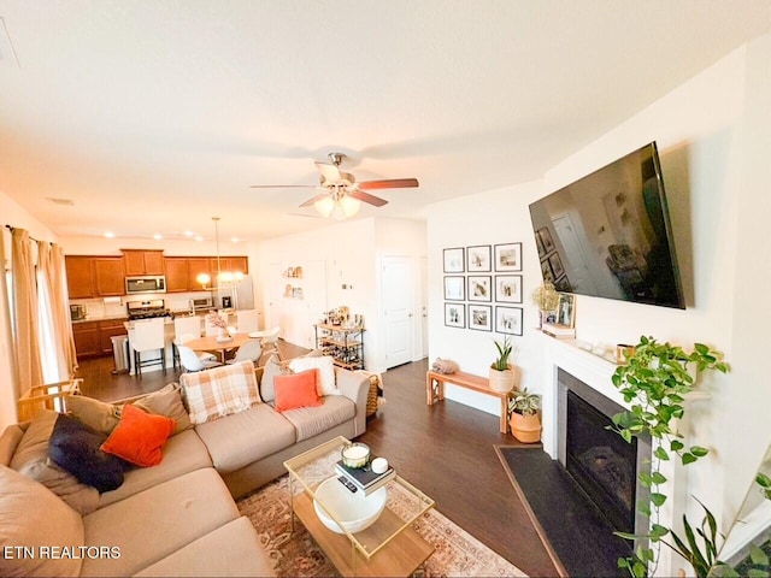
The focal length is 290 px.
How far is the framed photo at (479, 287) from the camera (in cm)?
358.4
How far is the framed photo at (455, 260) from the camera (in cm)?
379.3
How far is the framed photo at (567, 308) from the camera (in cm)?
258.0
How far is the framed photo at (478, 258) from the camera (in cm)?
356.4
